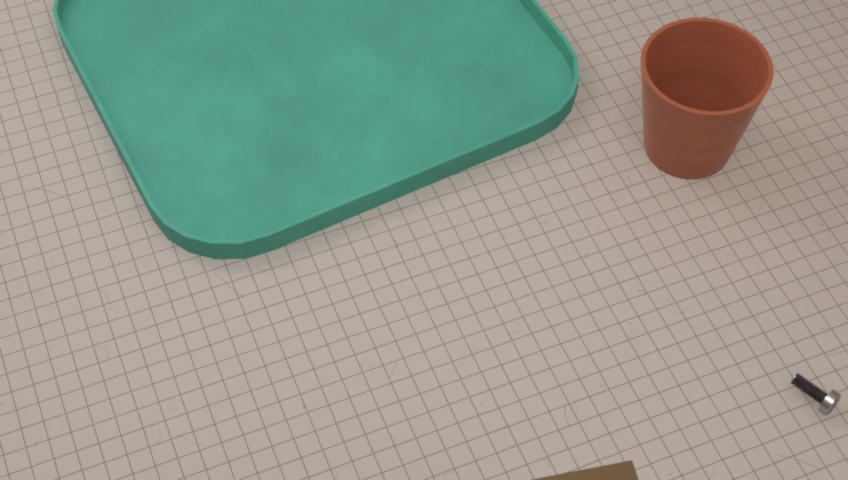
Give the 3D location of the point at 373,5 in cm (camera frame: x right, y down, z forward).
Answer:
(-3.6, -16.6, 98.0)

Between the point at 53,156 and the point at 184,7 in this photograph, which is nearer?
the point at 53,156

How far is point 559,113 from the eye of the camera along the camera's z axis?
907 millimetres

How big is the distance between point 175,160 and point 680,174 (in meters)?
0.327

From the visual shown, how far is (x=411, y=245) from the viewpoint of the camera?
0.862 m

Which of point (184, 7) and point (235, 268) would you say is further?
point (184, 7)

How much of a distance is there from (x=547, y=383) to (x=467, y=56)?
260 millimetres

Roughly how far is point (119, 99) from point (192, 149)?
6.9cm

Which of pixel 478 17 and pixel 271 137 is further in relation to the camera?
pixel 478 17

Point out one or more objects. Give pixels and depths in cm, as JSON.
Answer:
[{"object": "cup", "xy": [700, 81], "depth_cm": 90.2}]

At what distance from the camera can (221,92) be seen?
36.70 inches

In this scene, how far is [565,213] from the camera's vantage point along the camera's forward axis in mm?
877

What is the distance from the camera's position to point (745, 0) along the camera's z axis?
0.988 meters

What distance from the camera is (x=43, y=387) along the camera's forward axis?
0.803 m

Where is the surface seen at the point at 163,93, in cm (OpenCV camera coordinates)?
(-17.6, -9.9, 93.2)

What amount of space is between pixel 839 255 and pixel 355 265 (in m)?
0.300

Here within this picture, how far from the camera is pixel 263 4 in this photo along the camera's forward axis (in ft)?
3.218

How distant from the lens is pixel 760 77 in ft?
2.811
